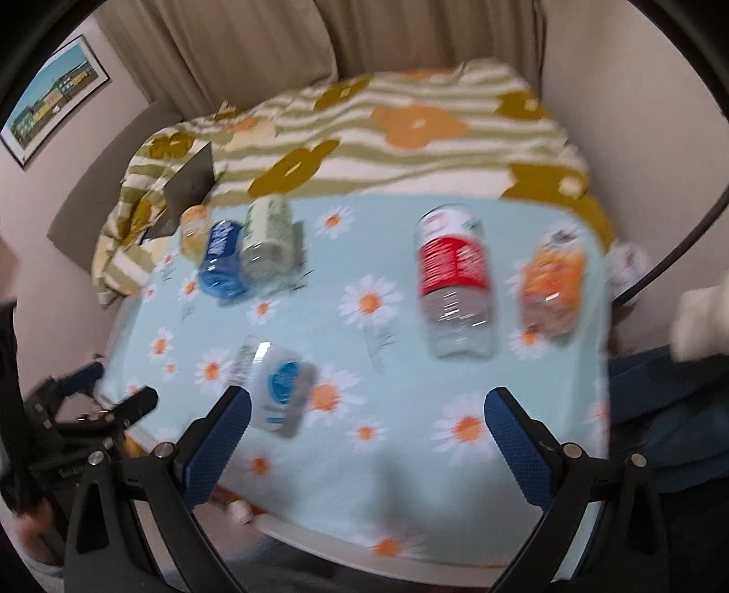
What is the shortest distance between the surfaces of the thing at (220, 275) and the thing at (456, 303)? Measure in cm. 20 centimetres.
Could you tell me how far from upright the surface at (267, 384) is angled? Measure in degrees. 31 deg.
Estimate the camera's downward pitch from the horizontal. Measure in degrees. 59 deg.
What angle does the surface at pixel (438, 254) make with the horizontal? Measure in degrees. 27 deg.
